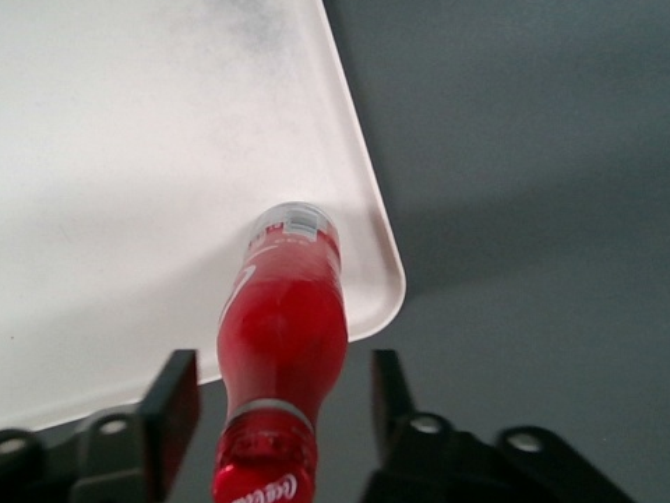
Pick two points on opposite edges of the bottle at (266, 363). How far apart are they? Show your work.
True span ≈ 4.4 cm
Opposite edges: (220, 362), (341, 367)
Span in the image = √((341 - 220)² + (367 - 362)²) = 121 px
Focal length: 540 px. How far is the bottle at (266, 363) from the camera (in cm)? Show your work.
Depth = focal length · true span / span in the image = 540 · 4.4 / 121 = 19.6 cm
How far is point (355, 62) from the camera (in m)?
0.28
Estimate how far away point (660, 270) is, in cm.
31.2
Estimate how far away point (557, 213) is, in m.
0.30
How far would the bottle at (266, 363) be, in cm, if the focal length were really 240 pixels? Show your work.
Depth = focal length · true span / span in the image = 240 · 4.4 / 121 = 8.7 cm
